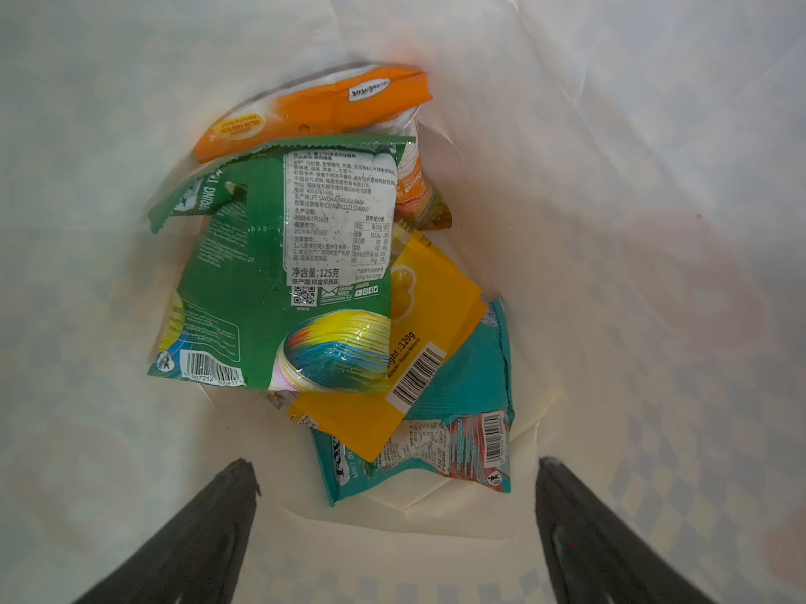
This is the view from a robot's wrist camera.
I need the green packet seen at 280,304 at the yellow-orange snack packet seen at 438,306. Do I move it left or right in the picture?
right

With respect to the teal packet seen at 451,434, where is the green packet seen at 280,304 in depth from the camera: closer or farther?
closer

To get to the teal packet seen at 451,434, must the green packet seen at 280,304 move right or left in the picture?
right

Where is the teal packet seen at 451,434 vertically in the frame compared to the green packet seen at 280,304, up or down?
down

